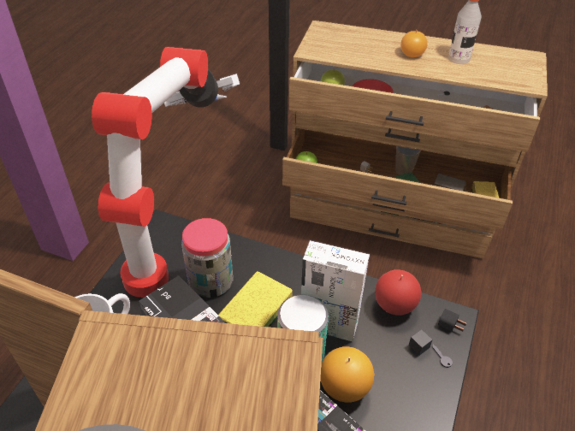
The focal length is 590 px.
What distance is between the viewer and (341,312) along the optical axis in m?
0.906

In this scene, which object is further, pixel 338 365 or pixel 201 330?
pixel 338 365

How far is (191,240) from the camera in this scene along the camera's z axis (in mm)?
935

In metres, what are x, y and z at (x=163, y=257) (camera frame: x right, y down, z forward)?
(-0.225, 0.077, 1.071)

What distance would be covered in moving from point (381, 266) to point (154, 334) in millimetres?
1635

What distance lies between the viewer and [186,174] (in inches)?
92.99

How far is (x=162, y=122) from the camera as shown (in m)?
2.602

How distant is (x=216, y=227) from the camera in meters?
0.956

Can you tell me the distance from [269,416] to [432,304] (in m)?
0.639

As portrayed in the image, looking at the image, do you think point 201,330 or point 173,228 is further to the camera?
point 173,228

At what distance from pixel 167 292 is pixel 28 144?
0.978m

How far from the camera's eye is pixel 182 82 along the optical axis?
952mm

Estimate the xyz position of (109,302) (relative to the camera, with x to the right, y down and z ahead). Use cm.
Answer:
(-27.5, 13.4, 90.4)

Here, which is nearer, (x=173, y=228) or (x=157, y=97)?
(x=157, y=97)

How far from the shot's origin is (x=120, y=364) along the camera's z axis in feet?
1.473

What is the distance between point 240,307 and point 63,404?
0.547m

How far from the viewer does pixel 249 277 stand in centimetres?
104.2
